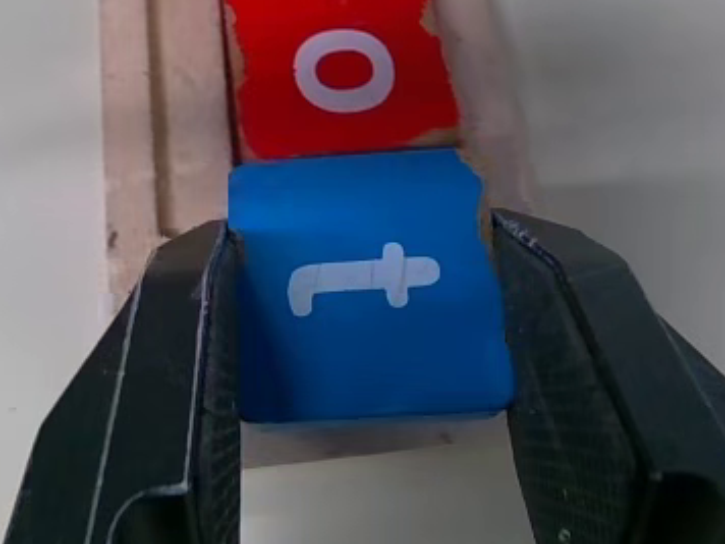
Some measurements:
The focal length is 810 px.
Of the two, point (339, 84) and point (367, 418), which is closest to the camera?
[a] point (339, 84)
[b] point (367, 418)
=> [b]
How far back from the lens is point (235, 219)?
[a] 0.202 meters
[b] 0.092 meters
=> [b]
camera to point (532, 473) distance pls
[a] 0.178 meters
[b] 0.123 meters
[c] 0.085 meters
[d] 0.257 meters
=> [c]
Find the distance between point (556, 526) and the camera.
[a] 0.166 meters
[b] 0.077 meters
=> [b]
